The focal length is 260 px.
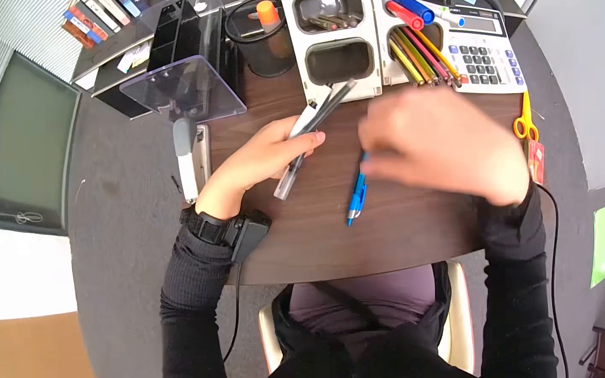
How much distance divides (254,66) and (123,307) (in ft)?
5.046

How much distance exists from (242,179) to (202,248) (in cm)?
9.3

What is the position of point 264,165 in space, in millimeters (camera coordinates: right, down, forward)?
(-39, -24, 265)

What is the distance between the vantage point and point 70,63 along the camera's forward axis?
1.154m

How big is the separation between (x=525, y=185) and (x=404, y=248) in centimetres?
19.3

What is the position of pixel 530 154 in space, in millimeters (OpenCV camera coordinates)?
(347, -40, 278)

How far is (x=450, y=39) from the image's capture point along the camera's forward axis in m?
0.312

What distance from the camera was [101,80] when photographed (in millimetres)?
932

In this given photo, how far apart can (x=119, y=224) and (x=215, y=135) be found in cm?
125.3

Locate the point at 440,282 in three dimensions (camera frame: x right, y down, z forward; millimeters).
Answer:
(342, 238, 552)

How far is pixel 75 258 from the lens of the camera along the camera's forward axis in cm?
124.4

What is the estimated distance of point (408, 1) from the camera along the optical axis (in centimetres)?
23.1

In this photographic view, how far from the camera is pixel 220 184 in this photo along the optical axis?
26.4cm

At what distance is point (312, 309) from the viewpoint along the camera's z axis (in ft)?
1.533

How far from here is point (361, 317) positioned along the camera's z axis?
411 millimetres

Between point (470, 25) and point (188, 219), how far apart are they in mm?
514

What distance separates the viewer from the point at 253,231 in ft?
0.955
